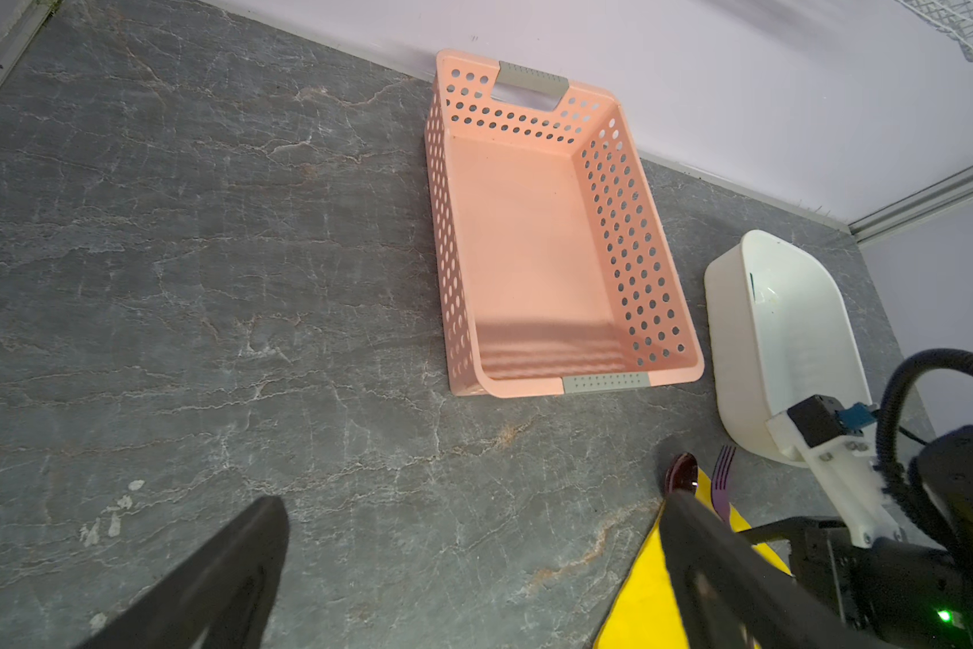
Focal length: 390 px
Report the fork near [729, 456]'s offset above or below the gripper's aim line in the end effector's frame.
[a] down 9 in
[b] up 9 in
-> [a]
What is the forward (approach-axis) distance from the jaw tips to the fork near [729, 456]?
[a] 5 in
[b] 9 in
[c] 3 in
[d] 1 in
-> [b]
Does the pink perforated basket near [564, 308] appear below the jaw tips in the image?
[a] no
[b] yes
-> [a]
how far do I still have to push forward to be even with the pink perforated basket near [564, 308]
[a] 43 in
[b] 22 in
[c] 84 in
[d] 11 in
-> [d]
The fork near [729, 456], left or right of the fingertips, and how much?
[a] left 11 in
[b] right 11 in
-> [b]
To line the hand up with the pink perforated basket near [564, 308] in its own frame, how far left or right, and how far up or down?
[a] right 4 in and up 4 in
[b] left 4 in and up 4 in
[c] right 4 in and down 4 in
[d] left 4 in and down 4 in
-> [c]
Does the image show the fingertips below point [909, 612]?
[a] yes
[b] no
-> [b]
